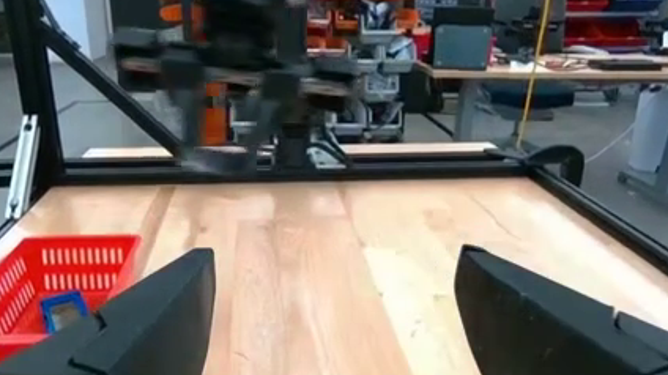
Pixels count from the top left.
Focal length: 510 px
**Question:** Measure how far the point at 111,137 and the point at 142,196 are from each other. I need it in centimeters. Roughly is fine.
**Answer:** Approximately 273 centimeters.

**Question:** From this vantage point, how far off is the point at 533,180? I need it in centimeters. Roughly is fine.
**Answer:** The camera is 80 centimeters from the point at 533,180.

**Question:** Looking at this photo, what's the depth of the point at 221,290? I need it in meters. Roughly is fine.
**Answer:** Its depth is about 0.48 meters.

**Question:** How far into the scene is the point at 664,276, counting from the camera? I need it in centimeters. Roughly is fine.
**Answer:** 55 centimeters, roughly.

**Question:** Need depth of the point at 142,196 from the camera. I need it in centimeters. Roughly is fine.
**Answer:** 69 centimeters, roughly.

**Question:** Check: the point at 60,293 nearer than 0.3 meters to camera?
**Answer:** No

